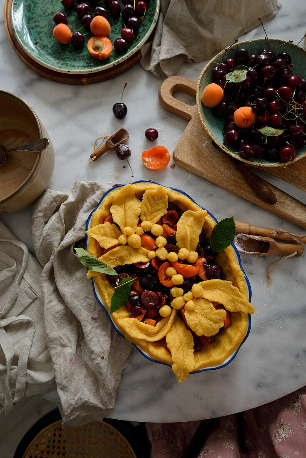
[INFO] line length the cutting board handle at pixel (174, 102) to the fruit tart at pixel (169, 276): 29.1 centimetres
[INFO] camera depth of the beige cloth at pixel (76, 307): 62.2 centimetres
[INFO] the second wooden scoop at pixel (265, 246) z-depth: 65.8 centimetres
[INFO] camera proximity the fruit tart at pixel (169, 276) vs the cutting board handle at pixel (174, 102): the fruit tart
